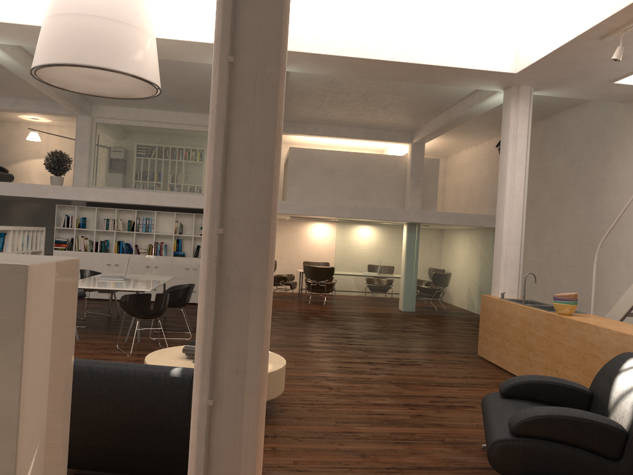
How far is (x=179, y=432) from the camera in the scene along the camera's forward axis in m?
3.61

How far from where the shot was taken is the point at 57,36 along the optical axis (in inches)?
221

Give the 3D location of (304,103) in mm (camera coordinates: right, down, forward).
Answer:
(-298, -3307, 13544)

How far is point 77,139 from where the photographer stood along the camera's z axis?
15139 mm

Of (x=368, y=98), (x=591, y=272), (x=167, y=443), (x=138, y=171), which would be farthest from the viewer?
(x=138, y=171)

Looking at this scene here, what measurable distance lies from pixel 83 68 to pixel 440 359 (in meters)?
7.37

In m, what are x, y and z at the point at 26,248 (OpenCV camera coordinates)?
(-5.94, 0.23, 11.24)

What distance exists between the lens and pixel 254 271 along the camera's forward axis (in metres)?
3.08

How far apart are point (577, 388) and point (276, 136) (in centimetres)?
399

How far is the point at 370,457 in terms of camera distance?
5.22 meters

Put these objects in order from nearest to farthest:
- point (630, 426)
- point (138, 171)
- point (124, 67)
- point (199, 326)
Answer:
point (199, 326), point (630, 426), point (124, 67), point (138, 171)

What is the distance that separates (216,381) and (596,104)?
36.8ft

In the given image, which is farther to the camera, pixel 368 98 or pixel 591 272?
pixel 368 98

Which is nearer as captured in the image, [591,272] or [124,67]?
[124,67]

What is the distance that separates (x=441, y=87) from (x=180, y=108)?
23.8 feet

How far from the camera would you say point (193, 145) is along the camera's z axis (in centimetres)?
1566

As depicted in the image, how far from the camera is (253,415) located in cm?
308

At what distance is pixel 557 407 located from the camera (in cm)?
440

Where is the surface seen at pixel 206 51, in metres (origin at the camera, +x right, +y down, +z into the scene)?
(-1.81, -3.06, 9.00)

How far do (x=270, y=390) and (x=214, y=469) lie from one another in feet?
9.66

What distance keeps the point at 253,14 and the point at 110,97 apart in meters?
4.42

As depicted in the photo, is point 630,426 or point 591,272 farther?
point 591,272

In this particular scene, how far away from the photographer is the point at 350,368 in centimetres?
875
